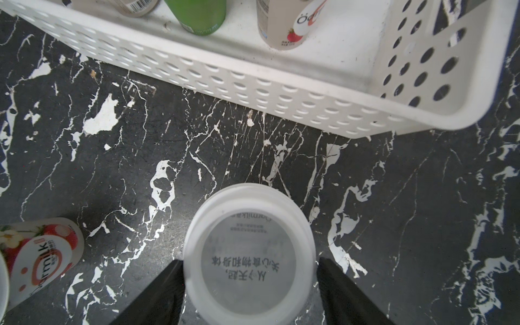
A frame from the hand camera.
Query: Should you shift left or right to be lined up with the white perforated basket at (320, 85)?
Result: Right.
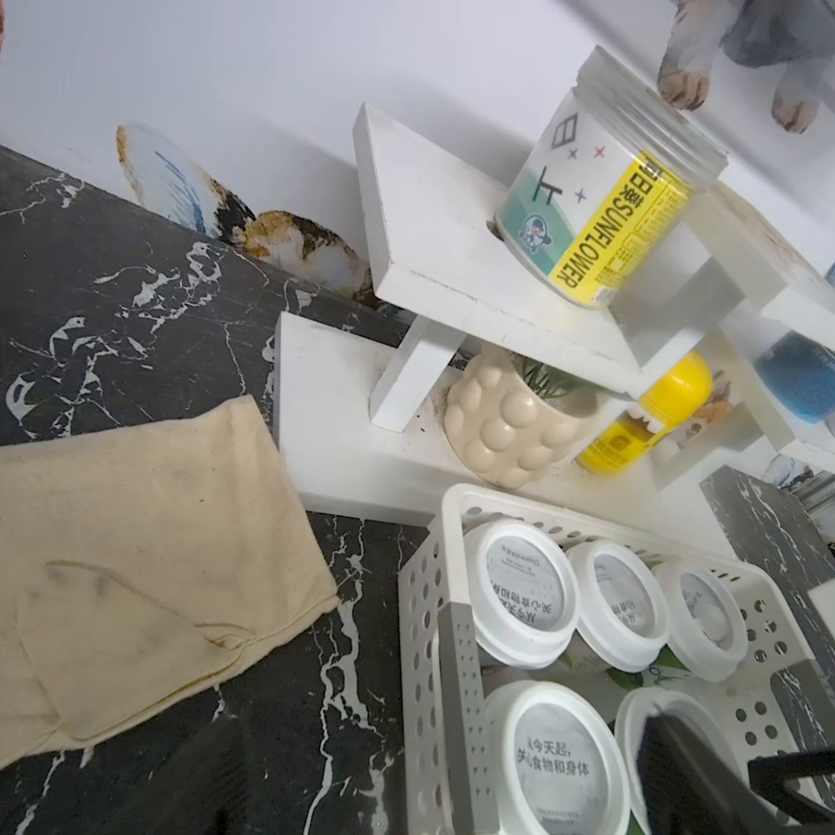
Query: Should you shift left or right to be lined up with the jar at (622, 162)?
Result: Right.
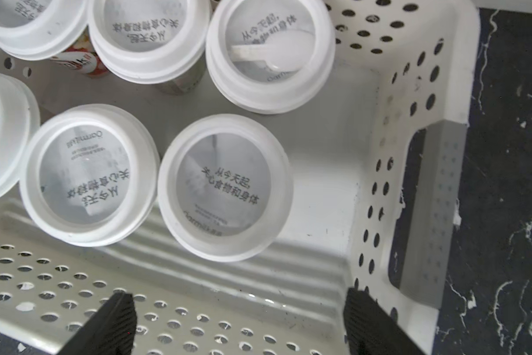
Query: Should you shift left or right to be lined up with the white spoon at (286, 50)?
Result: Right.
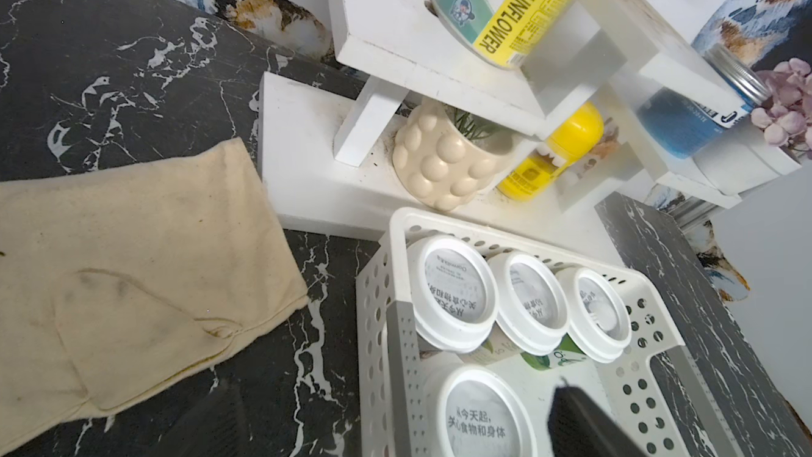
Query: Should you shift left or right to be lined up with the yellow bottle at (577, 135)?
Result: Right.
